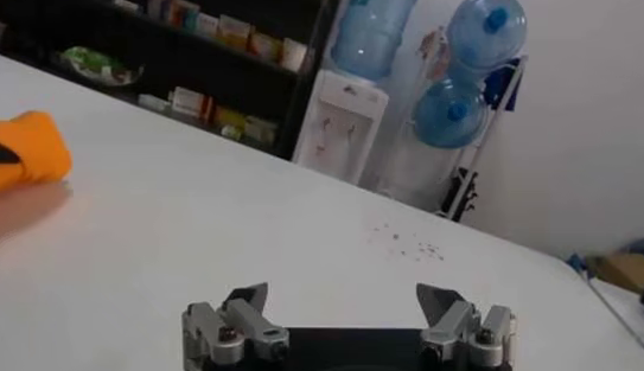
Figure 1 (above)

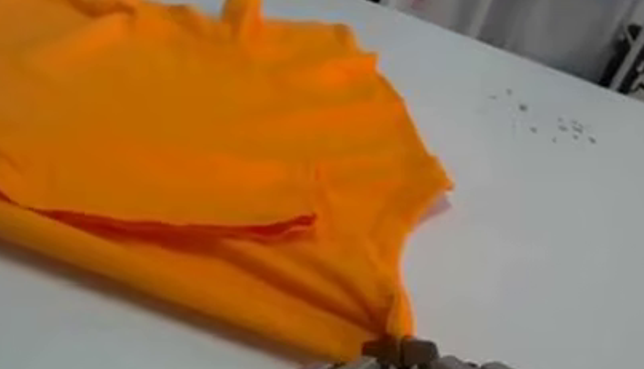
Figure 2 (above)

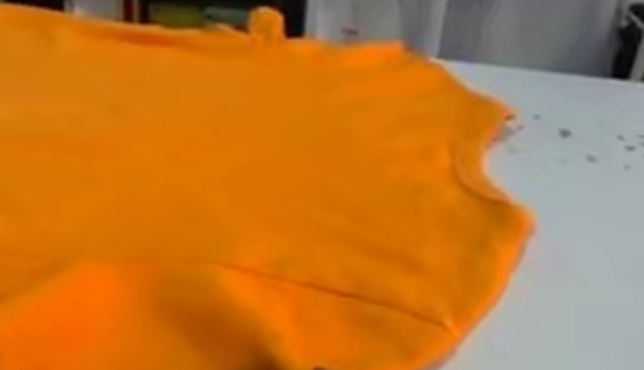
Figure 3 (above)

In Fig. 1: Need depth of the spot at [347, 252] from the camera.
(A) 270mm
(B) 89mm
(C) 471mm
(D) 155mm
C
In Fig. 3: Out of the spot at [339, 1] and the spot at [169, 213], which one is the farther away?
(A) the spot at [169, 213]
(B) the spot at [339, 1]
B
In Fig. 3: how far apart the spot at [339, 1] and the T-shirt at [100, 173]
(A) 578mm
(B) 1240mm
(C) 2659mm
B
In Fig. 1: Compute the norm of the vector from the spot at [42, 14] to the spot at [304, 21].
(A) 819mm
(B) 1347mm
B
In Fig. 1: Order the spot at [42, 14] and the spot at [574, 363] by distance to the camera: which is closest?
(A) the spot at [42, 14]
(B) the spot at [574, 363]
B
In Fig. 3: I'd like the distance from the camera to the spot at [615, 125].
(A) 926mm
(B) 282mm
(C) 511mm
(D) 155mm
C
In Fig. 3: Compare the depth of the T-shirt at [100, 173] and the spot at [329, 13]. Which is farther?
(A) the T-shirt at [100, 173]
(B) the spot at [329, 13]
B
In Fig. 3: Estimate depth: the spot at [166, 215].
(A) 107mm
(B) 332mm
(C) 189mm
B
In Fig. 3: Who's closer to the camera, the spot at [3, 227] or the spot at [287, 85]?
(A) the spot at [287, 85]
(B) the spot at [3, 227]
B
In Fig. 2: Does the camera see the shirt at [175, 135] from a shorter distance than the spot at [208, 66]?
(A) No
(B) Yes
B
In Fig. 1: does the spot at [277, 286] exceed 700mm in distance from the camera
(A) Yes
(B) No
B
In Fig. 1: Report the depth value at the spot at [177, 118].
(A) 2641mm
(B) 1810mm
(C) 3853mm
B
